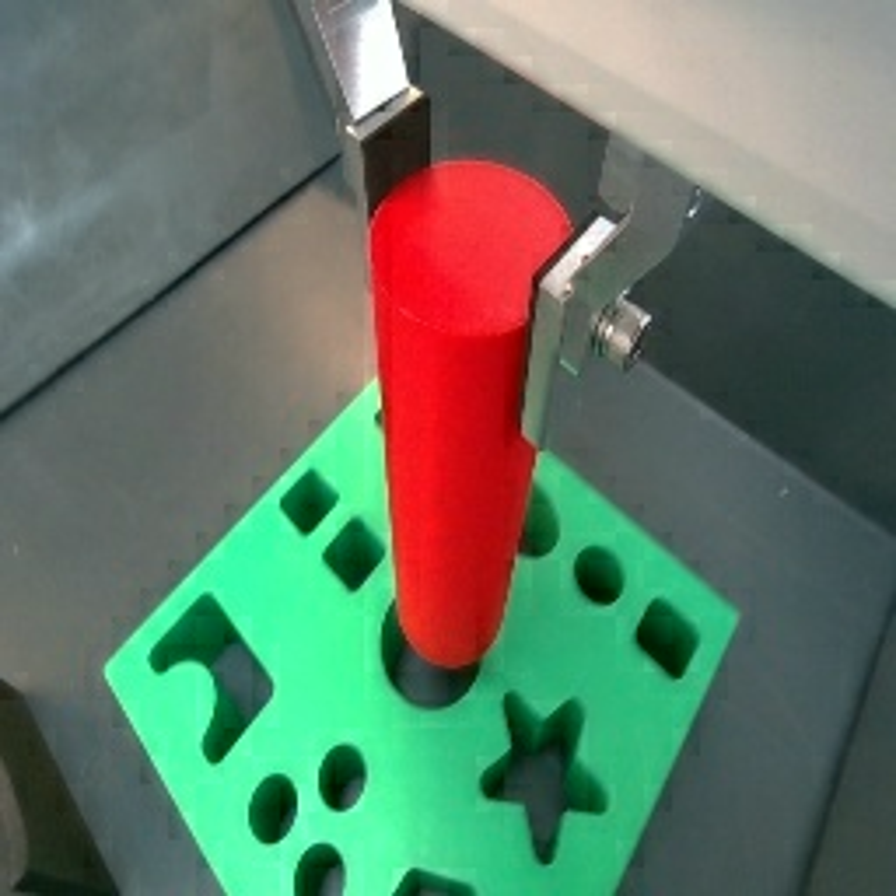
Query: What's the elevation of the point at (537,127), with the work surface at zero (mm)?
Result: 99
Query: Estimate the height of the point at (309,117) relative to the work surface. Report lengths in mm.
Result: 30
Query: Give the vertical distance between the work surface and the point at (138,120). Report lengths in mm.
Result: 73
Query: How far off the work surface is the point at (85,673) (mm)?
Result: 0
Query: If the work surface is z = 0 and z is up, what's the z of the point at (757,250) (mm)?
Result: 96
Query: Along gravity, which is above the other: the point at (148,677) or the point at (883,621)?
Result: point at (148,677)
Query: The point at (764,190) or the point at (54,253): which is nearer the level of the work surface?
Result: point at (54,253)
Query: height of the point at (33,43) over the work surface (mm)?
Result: 120
